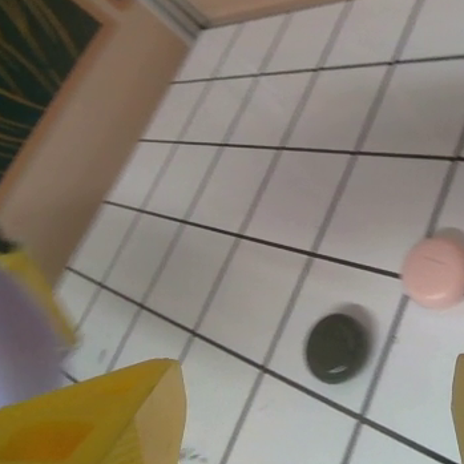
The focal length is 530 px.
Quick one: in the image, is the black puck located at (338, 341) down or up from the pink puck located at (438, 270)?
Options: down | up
down
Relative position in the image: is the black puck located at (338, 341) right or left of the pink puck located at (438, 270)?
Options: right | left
left
